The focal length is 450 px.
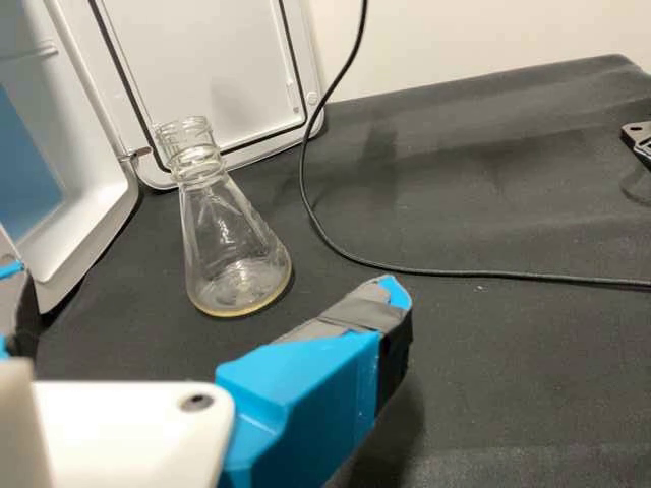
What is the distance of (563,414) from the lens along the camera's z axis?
208 mm

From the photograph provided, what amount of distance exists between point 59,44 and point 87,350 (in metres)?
0.327

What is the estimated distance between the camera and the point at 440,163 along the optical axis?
1.554 ft

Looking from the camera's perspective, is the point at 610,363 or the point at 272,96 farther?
the point at 272,96

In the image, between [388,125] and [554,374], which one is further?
[388,125]

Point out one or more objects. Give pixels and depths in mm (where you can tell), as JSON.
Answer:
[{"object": "flask", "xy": [227, 238], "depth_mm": 289}, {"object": "thin black cable", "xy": [321, 233]}]

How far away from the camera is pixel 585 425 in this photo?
0.662 feet

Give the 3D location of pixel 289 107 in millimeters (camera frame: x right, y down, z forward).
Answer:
(-46, -187, 615)

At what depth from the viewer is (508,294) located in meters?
0.283

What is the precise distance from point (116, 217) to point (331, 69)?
40.7 cm

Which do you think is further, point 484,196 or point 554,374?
point 484,196

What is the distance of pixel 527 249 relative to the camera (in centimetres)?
31.8

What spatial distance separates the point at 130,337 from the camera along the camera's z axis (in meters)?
0.334

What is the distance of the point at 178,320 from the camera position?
13.28 inches

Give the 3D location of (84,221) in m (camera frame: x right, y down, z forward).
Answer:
(-0.250, -0.026, 0.483)

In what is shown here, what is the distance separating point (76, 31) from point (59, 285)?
26.9 cm

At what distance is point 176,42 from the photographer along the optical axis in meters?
0.528

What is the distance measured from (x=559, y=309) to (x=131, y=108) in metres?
0.483
